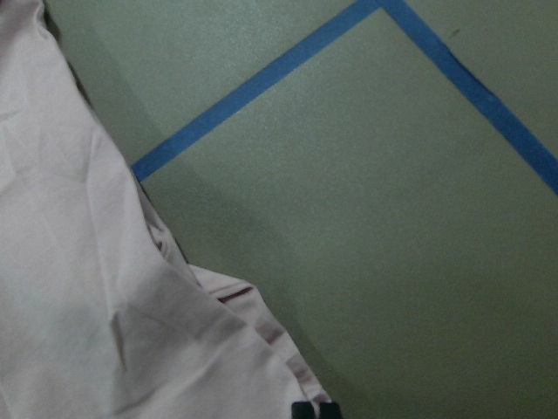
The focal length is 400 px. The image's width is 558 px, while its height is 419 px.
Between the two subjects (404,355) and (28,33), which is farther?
(28,33)

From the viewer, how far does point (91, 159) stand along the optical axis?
0.190 meters

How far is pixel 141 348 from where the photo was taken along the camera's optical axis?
0.171 meters

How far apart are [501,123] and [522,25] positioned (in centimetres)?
4.8

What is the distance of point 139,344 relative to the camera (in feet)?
0.562

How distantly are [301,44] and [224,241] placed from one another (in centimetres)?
10.1

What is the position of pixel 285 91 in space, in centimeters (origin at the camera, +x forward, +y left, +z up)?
(19.0, -0.3, 5.5)

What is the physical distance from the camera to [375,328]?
164 mm

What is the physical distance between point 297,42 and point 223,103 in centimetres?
4.7

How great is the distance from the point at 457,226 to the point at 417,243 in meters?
0.018

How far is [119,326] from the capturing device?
0.172m

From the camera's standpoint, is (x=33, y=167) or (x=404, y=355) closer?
(x=404, y=355)

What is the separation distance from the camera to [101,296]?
177 mm

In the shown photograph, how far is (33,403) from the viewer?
0.578 feet

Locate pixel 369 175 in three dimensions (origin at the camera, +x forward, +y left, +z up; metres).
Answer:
(0.176, -0.039, 0.014)

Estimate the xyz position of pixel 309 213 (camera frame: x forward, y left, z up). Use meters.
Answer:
(0.177, -0.013, -0.002)

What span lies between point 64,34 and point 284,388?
0.211m

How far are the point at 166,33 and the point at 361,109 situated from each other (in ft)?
0.354

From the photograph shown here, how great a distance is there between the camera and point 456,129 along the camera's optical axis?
0.175 metres

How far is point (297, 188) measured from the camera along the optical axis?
180 mm

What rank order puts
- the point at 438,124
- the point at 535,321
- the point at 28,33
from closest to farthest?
the point at 535,321
the point at 438,124
the point at 28,33

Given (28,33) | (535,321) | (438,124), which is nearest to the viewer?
(535,321)

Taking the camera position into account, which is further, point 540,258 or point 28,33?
point 28,33
